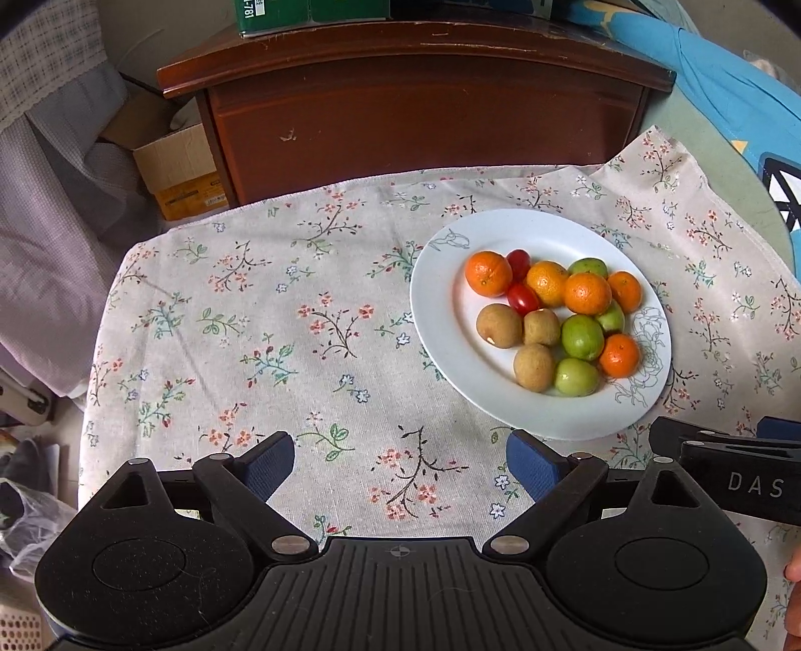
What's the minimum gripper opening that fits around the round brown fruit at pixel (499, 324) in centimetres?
2.9 cm
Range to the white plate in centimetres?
24.8 cm
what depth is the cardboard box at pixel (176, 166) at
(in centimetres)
36.3 cm
